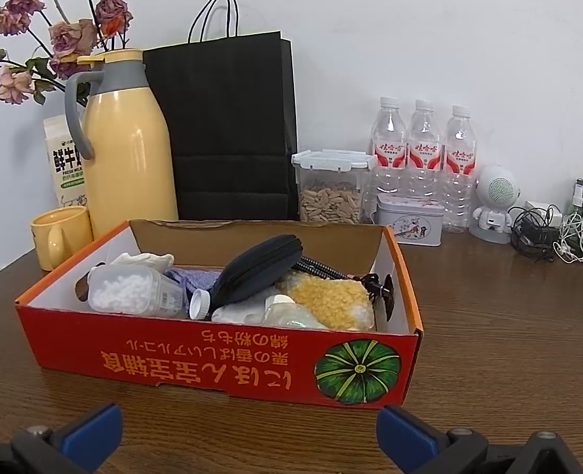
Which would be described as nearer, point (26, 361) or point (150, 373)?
point (150, 373)

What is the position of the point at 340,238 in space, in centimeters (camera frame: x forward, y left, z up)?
(45.8, -5.7, -0.1)

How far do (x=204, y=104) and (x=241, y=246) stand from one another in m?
0.278

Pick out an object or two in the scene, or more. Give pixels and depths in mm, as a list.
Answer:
- dark zip pouch [256,266]: 291 mm
- yellow fluffy cloth [332,300]: 308 mm

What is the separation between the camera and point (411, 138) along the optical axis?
0.644 metres

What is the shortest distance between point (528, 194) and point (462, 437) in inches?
28.90

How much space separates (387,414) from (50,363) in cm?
30.9

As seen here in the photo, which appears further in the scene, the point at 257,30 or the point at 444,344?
the point at 257,30

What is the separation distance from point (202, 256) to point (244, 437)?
0.286 metres

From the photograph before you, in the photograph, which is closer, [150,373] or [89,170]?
[150,373]

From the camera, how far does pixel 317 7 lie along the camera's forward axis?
62.0 centimetres

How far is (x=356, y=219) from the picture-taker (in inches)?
23.62

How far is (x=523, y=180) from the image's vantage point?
657mm

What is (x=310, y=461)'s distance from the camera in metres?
0.219

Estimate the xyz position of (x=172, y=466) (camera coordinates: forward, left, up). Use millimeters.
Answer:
(210, 75, -145)

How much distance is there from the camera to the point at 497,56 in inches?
23.32

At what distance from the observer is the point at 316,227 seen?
457 mm

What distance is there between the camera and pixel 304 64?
661mm
